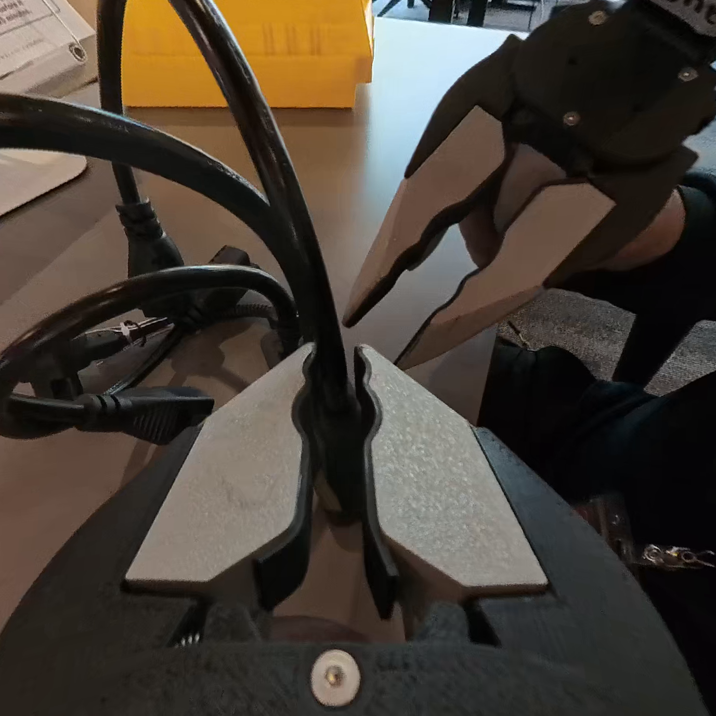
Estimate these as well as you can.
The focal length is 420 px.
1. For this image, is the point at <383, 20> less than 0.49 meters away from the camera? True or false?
false
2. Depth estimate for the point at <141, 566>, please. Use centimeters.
Estimated at 6.2 centimeters.
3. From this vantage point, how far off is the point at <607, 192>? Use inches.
It's 6.6 inches away.
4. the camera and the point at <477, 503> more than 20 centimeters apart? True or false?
false
